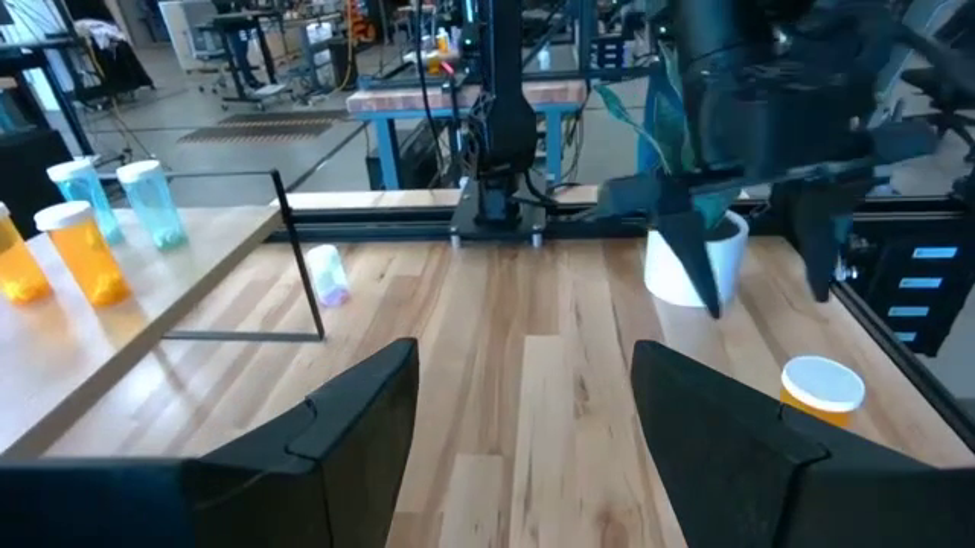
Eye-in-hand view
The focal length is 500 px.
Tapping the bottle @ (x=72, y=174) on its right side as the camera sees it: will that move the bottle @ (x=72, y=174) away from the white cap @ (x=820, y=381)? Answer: yes
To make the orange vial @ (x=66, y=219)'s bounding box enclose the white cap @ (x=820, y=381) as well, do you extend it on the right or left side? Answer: right
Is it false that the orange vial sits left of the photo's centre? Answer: no
